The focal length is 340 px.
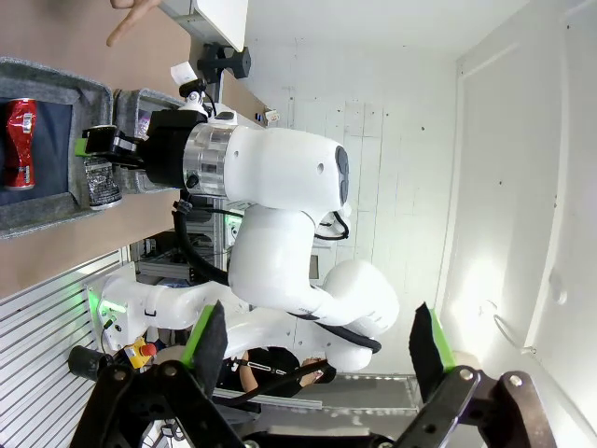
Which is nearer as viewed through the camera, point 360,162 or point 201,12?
point 201,12

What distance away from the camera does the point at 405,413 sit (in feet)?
10.507

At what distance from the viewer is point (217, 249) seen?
6.217 feet

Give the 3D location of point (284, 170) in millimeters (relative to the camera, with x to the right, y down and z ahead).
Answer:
(-18, -58, 334)

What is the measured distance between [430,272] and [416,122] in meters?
1.568

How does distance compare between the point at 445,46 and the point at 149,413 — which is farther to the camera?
the point at 445,46

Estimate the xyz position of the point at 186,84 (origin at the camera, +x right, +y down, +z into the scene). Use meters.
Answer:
(-0.144, -0.178, 0.376)

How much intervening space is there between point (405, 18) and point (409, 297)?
9.099 ft

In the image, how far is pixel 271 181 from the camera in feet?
1.114

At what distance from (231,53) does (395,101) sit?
67.97 inches

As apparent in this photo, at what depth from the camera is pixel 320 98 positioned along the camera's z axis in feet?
10.821

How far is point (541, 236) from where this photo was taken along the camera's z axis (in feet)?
5.662

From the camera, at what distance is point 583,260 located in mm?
1318

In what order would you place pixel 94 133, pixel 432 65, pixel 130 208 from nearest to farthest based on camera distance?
pixel 94 133 → pixel 130 208 → pixel 432 65

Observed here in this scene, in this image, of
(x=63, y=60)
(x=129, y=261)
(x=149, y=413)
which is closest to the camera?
(x=149, y=413)

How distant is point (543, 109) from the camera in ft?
5.500

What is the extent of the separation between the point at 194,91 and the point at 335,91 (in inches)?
124.76

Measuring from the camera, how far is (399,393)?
349.4 centimetres

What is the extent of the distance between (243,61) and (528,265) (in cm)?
298.7

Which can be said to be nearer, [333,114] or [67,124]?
[67,124]

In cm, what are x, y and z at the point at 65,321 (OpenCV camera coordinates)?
(-56.6, 22.1, 65.0)

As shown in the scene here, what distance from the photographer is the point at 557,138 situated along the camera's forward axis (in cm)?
155.7

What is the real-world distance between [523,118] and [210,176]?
2.397 m
